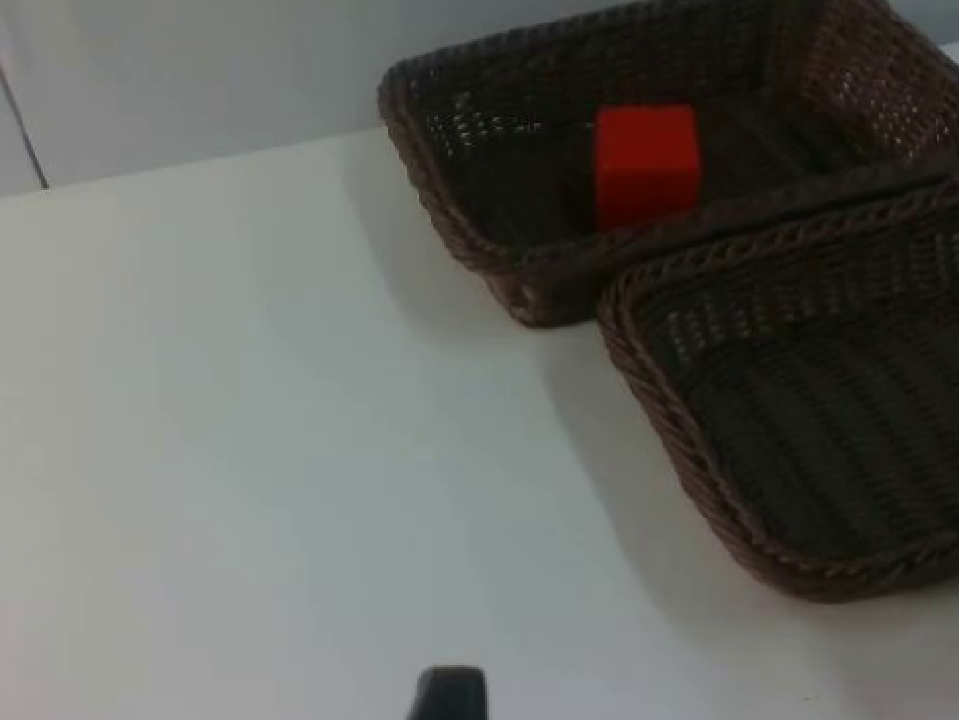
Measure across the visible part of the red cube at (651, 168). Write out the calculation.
Actual size: about 5.1 cm
Edges: (595, 168), (699, 168)
Size in pixels = 699 - 595 = 104 px
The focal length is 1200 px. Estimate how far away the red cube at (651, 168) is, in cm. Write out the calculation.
Depth = focal length * actual size / size in pixels = 1200 * 5.1 / 104 = 58.8 cm
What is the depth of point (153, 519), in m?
0.559
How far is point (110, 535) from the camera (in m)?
0.554
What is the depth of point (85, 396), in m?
0.615
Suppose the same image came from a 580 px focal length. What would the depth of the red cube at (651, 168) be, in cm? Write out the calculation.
Depth = focal length * actual size / size in pixels = 580 * 5.1 / 104 = 28.4 cm
